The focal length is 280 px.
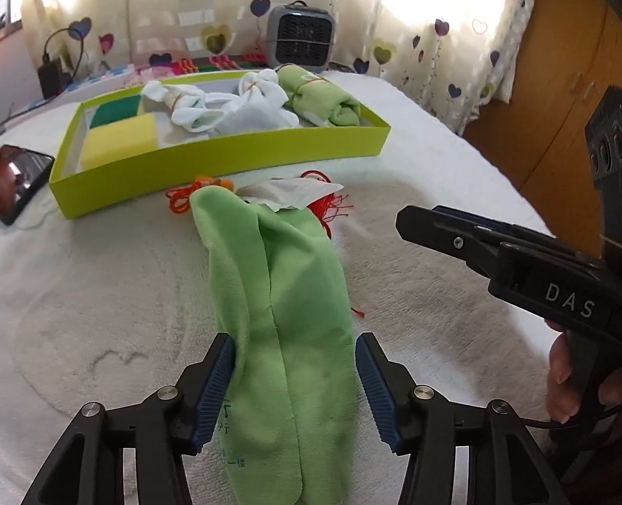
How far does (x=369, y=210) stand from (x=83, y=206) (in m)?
0.206

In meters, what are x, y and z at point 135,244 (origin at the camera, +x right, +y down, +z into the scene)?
(-0.105, -0.006, 0.141)

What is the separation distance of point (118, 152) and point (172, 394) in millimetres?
159

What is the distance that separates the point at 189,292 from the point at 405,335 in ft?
0.396

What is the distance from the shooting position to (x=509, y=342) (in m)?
0.157

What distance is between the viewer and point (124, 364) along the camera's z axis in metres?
0.100

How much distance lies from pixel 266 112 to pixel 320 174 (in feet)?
0.226

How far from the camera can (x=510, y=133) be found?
72.2 centimetres

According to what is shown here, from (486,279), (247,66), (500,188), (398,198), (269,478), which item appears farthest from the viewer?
(247,66)

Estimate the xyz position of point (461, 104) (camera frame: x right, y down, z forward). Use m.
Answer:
(0.505, -0.496, 0.720)

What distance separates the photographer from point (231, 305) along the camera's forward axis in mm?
118

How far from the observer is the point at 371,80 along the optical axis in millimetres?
444

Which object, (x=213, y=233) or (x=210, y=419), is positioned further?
(x=213, y=233)

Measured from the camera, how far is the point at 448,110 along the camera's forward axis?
2.519 feet

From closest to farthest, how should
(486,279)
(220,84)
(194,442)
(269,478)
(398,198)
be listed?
(194,442) → (269,478) → (486,279) → (398,198) → (220,84)

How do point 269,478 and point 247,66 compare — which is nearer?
point 269,478

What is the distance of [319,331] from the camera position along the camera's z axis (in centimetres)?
12.4

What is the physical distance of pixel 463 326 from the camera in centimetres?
15.7

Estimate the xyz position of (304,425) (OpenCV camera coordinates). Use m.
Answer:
(-0.002, 0.073, 0.100)

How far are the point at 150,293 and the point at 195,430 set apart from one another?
8.9cm

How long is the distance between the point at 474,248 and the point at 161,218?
0.571 feet

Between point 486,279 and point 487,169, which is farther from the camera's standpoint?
point 487,169

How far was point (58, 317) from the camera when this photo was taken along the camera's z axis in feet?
0.329
